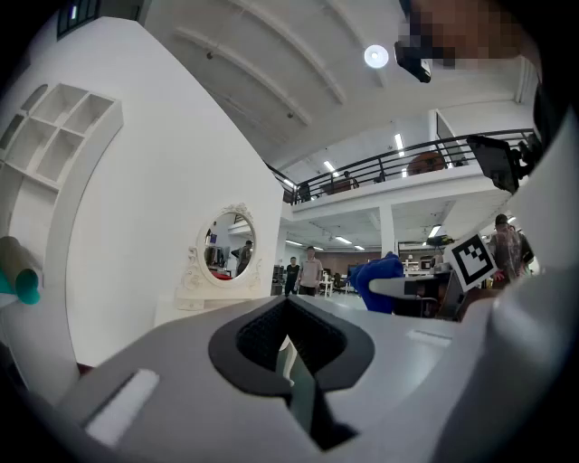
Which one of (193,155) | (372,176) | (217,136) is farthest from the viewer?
(372,176)

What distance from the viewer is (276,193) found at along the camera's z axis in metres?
1.562

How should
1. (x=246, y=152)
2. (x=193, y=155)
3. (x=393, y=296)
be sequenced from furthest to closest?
(x=246, y=152) → (x=193, y=155) → (x=393, y=296)

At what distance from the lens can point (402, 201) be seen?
2.060 m

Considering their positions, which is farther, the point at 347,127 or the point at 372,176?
the point at 347,127

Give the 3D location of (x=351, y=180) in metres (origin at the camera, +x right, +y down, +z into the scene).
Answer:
(1.682, -1.231, 3.218)

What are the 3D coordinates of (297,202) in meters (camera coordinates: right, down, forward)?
(0.350, -0.818, 4.216)

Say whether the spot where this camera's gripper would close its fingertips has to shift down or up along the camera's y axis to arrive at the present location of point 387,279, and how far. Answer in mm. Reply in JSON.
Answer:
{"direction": "down", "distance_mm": 23}

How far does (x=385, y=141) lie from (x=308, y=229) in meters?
4.185

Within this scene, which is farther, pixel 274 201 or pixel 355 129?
pixel 355 129

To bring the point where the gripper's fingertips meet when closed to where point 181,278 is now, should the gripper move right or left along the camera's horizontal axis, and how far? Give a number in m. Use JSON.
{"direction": "left", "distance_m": 0.747}

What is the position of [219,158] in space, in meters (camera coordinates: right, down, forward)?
(-0.595, -0.624, 1.080)

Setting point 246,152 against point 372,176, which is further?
point 372,176

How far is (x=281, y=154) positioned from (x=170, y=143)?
4.843 metres

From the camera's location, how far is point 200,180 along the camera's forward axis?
956 millimetres

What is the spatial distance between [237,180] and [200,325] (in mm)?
1312

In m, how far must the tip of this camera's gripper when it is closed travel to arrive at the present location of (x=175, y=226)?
1.059

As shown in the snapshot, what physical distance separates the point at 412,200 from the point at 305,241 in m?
3.967

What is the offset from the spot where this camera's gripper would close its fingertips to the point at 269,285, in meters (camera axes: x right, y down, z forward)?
(-0.179, 0.528, 1.215)

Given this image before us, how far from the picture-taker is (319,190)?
382.0cm

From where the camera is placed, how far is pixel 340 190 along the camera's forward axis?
3325 millimetres

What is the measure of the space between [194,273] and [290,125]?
516.5cm

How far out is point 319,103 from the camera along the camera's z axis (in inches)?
132.54

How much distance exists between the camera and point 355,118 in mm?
3206

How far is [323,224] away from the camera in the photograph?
446.5cm

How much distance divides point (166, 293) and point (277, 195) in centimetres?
139.0

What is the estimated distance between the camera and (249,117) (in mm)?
3816
